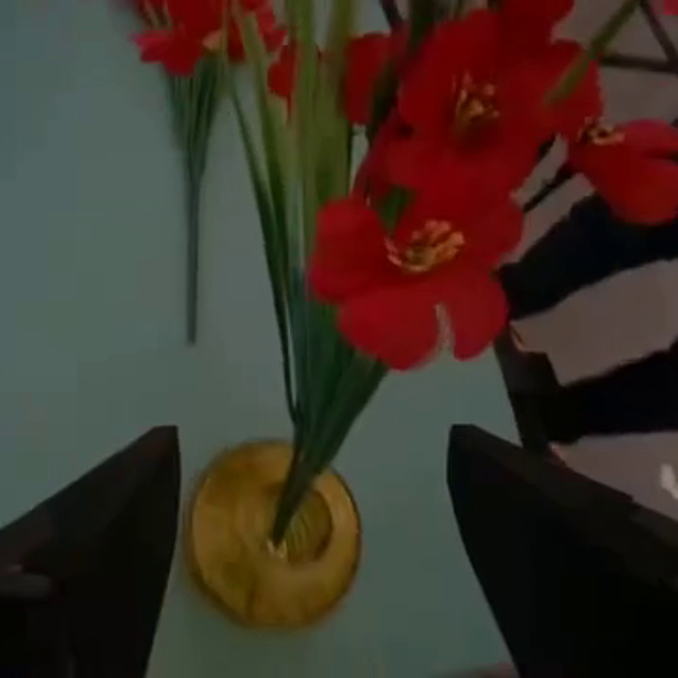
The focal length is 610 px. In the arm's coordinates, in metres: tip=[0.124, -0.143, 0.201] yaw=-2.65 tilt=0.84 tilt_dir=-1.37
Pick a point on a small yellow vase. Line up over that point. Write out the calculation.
Small yellow vase: pixel (274, 535)
Going straight down, the gripper lands at: (184, 543)
Error right in the picture ≈ 0.028 m
Error up in the picture ≈ 0.002 m
Picture right, in the arm's axes = (cos(yaw), sin(yaw)) = (cos(-2.65), sin(-2.65)) = (-0.882, -0.472)
Picture up, in the arm's axes = (-sin(yaw), cos(yaw)) = (0.472, -0.882)
Move = error right × picture right + error up × picture up = 0.028 × (-0.882, -0.472) + 0.002 × (0.472, -0.882) = (-0.024, -0.015) m
Goal = tip + move = (0.124, -0.143) + (-0.024, -0.015) = (0.100, -0.158) m
Distance to move = √((-0.024)² + (-0.015)²) = 0.028 m
Lined up before moving (within 0.02 m)? 0.028 ≥ 0.02, so no
